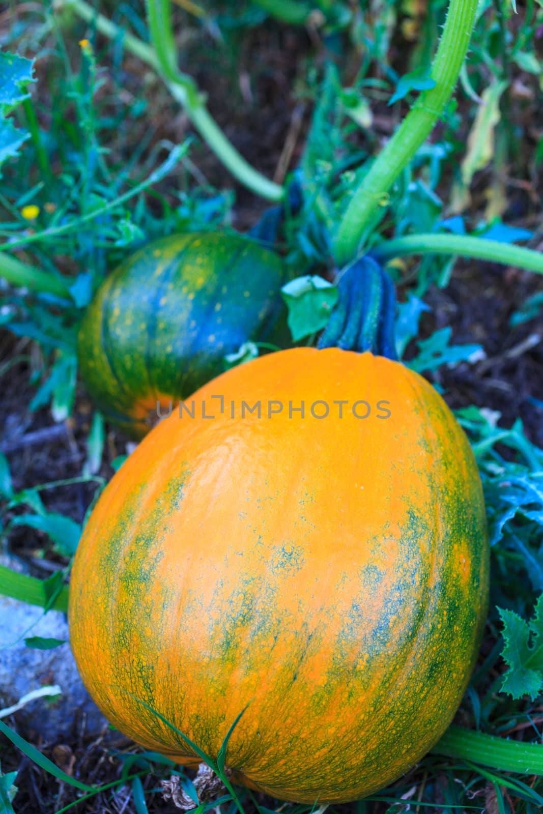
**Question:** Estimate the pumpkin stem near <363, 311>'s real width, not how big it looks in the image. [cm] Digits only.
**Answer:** 4.3

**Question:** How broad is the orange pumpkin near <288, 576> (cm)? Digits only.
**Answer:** 26.0

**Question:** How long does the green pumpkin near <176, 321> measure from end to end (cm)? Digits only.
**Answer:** 17.2

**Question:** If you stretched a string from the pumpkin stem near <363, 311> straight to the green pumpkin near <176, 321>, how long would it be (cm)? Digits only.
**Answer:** 14.1

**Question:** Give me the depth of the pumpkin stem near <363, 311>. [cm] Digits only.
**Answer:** 68.7

